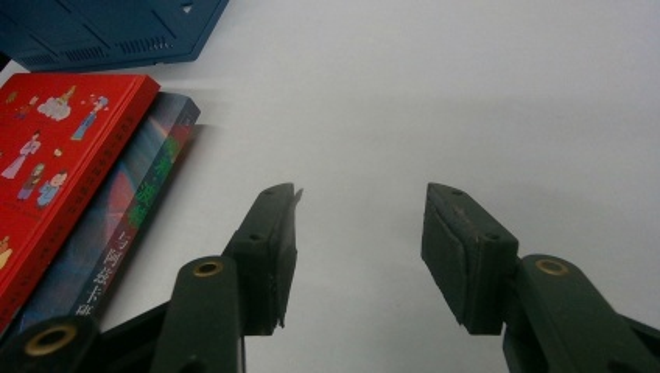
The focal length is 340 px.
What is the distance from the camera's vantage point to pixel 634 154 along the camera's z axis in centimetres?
13.6

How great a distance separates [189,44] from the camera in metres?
0.27

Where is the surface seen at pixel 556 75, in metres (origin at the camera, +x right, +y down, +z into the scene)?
(0.111, -0.055, 0.164)

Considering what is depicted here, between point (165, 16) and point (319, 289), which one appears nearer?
point (319, 289)

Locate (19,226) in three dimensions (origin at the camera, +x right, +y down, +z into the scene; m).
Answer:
(-0.165, 0.021, 0.179)

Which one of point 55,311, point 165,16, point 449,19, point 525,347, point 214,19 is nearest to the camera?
point 525,347

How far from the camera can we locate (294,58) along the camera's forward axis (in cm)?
23.7

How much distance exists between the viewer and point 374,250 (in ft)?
0.51

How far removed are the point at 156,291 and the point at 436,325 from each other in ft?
0.48

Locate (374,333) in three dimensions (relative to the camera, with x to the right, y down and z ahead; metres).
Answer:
(0.018, 0.060, 0.139)

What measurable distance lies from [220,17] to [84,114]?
0.486 ft

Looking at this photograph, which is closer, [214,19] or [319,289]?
[319,289]

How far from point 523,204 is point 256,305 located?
121 millimetres

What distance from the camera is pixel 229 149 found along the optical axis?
21.7cm

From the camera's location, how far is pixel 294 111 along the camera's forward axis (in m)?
0.21

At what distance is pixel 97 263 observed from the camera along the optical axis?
17.5 cm

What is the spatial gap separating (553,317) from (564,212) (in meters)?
0.10

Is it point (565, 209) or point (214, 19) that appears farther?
point (214, 19)

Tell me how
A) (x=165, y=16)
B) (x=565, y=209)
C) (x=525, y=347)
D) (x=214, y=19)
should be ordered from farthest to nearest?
(x=214, y=19)
(x=165, y=16)
(x=565, y=209)
(x=525, y=347)

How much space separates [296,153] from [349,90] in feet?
0.17

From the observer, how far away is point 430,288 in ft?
0.46

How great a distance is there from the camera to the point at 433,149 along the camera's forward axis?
6.61 inches

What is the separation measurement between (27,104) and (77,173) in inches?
4.33
